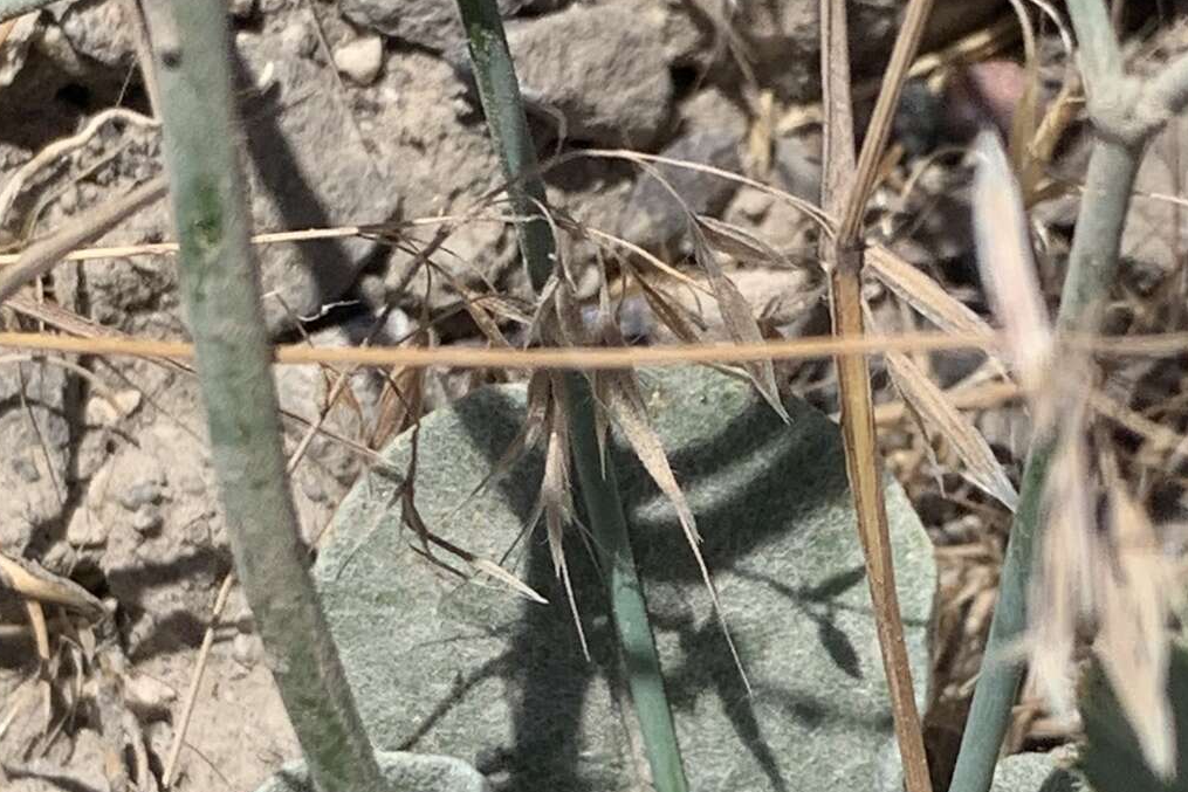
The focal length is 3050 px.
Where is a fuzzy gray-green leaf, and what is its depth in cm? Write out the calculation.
Pixel: (560, 649)
Edge pixels: (320, 553), (924, 682)
Span in the image = sqrt((924 - 320)^2 + (682 - 553)^2) = 618 px
True span: about 4.6 cm
Depth = focal length * true span / span in the image = 3050 * 4.6 / 618 = 22.7 cm
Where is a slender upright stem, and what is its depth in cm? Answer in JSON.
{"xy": [595, 462], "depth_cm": 21.2}
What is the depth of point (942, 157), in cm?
25.7
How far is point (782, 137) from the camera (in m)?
0.259
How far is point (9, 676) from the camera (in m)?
0.249
